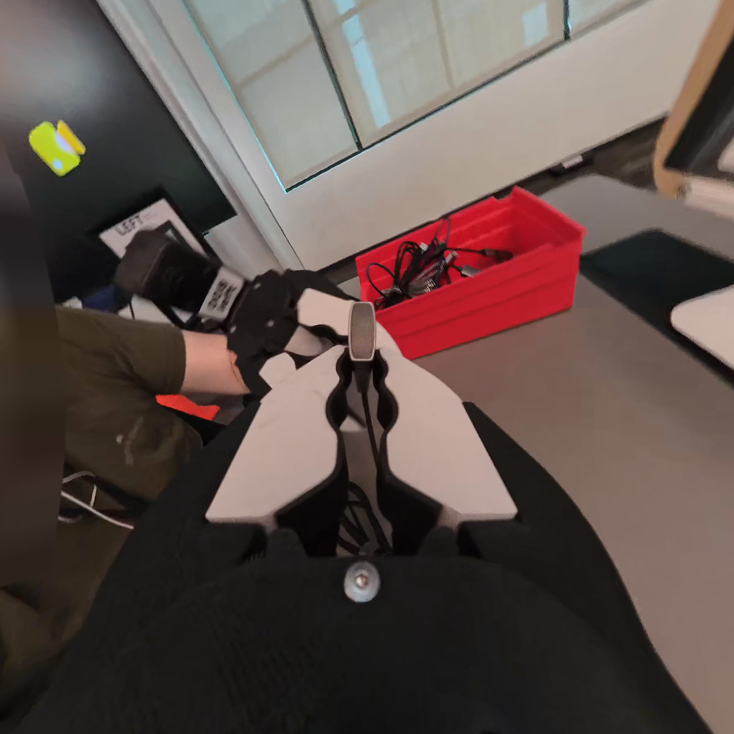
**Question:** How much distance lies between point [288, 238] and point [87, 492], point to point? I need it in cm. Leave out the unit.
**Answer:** 280.5

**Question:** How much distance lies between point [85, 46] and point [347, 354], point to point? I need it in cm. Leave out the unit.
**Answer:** 162.2

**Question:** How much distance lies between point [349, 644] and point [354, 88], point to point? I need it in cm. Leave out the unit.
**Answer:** 300.9

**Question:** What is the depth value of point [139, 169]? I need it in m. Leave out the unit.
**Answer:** 1.210

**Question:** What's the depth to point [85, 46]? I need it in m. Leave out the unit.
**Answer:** 0.994

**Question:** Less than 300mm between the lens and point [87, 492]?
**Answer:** no

